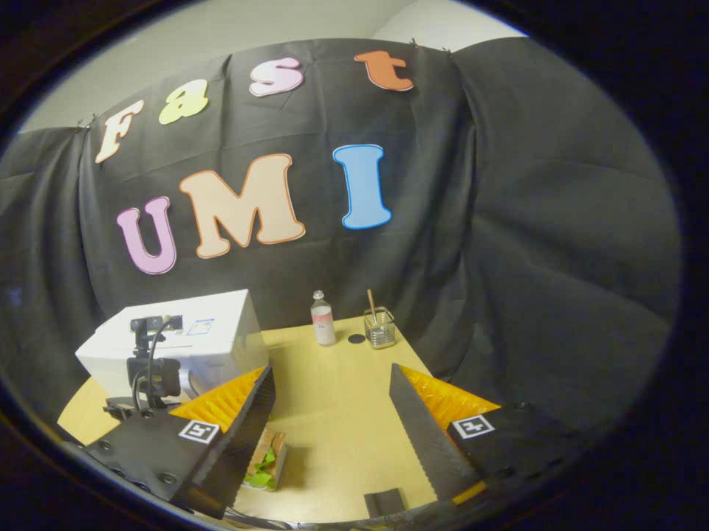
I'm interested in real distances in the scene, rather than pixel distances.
The vector from the spot at (386, 400) to the spot at (379, 276) has a length of 44.8 centimetres.
Seen from the camera, the spot at (449, 191) lies at a depth of 71.3 centimetres.
The spot at (497, 257) and the spot at (449, 191) are 29.4 centimetres apart.
